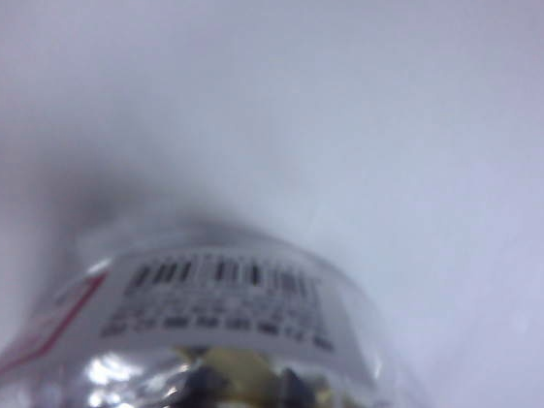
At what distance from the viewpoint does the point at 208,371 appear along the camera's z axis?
89 millimetres

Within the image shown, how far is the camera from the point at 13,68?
0.289 feet

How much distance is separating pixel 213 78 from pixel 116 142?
24mm

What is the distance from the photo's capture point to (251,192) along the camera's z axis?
96 millimetres

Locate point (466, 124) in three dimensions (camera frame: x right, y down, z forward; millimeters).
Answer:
(42, -17, 94)

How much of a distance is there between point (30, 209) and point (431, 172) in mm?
86

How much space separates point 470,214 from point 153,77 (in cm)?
7.5

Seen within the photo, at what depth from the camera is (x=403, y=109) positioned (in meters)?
0.092

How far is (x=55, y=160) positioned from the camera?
9.3 cm

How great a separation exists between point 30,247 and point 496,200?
103 mm

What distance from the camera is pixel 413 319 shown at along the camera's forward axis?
4.14 inches

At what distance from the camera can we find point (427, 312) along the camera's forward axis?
105 mm

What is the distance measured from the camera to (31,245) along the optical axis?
0.318 feet

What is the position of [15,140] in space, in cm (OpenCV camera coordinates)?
(-5.1, -1.3, 9.1)

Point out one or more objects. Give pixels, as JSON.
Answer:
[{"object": "yellow clip", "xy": [247, 369]}]
